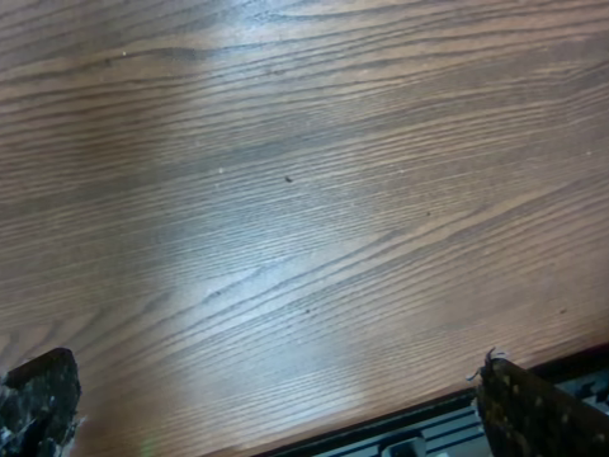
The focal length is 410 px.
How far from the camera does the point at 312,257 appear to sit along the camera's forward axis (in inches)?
12.40

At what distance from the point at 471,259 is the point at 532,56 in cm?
15.9

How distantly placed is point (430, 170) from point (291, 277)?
0.429 ft

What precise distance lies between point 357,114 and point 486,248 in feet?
0.55

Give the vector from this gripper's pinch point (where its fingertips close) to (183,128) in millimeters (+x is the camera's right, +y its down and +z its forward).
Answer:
(-70, -96, 157)

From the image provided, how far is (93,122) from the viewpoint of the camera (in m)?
0.24

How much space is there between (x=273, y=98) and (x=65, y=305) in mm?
205

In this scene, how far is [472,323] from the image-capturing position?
0.39m

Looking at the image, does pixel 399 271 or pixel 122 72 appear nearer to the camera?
pixel 122 72

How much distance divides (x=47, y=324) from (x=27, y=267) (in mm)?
48

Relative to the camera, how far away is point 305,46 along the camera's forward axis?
0.816 feet

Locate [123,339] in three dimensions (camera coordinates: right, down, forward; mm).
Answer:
(-139, 85, 308)

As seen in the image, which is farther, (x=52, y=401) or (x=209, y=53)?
(x=209, y=53)

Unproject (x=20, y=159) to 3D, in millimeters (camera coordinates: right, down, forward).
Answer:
(-170, -41, 237)

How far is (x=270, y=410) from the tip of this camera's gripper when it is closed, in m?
0.31

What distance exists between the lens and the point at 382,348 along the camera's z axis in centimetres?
37.4

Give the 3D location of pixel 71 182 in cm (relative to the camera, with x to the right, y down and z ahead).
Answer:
(-14.5, -2.9, 25.0)

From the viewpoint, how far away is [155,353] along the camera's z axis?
320 mm

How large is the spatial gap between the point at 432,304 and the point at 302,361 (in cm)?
12.3

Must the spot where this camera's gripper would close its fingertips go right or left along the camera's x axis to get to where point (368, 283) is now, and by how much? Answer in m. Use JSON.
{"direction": "right", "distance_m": 0.057}

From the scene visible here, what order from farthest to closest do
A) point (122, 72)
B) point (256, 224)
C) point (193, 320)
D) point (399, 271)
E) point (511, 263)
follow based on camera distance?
point (511, 263), point (399, 271), point (193, 320), point (256, 224), point (122, 72)

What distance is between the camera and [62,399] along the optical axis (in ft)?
0.28

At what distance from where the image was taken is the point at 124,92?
0.23 m

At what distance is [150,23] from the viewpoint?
224 millimetres

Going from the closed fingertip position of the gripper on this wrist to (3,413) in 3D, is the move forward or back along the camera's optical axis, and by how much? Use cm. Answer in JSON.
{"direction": "back", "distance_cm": 2.7}

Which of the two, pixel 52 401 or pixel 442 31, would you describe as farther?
pixel 442 31

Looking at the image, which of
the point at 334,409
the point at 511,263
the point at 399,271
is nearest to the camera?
the point at 399,271
